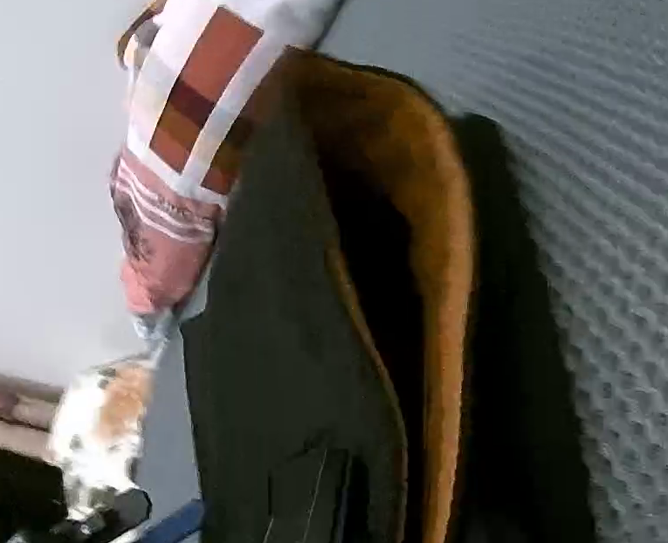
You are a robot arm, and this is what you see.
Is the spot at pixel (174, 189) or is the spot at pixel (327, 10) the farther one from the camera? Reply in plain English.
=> I'd go with the spot at pixel (174, 189).
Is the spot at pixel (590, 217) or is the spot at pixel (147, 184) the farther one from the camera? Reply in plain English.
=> I'd go with the spot at pixel (147, 184).
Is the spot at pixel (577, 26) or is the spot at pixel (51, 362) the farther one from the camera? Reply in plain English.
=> I'd go with the spot at pixel (51, 362).
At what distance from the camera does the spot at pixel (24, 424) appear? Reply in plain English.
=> I'd say 115.7 cm.
